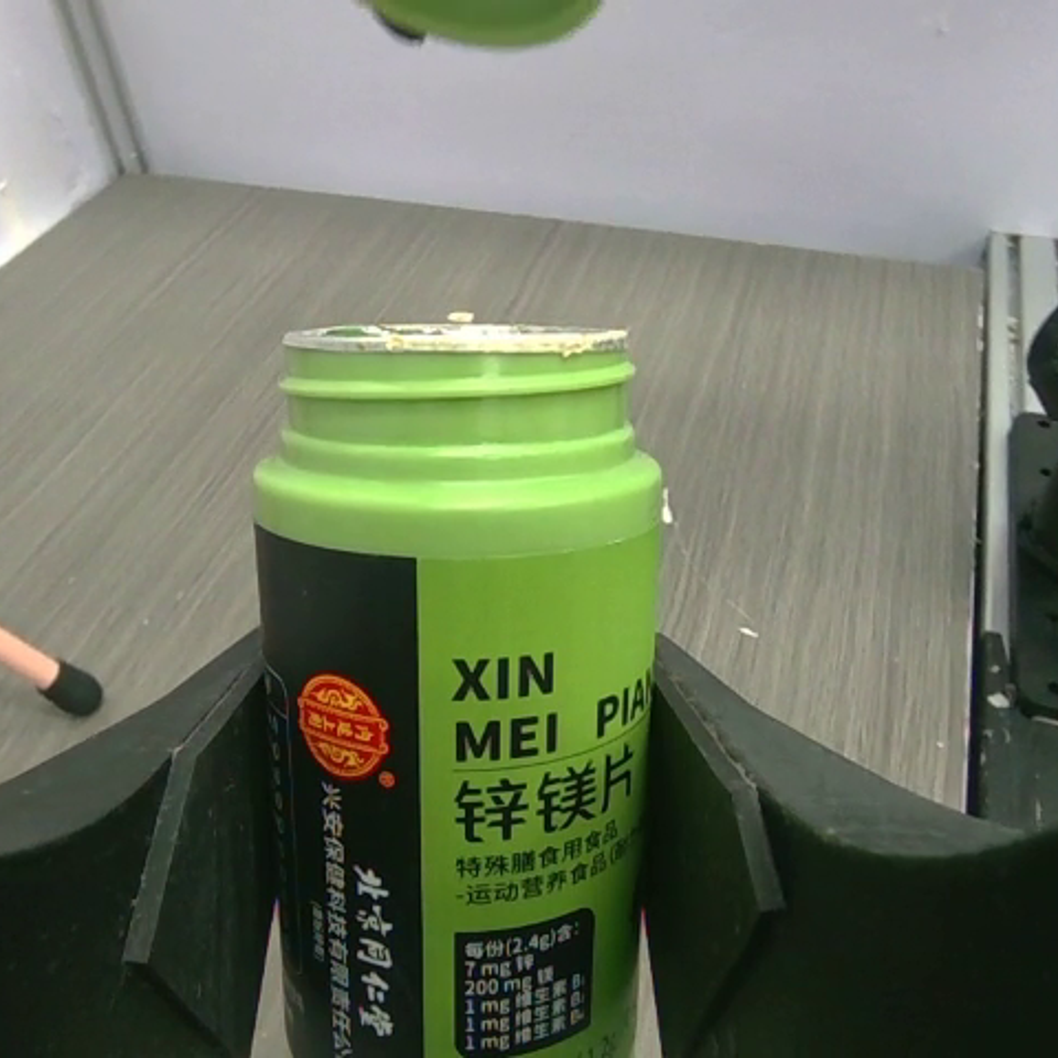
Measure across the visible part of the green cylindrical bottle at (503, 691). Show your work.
Actual span ≈ 4.4 cm
Edge pixels: (270, 691), (651, 691)
Apparent span = 651 - 270 = 381 px
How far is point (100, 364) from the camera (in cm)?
64.2
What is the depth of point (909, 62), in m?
0.612
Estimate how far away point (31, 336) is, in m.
0.676
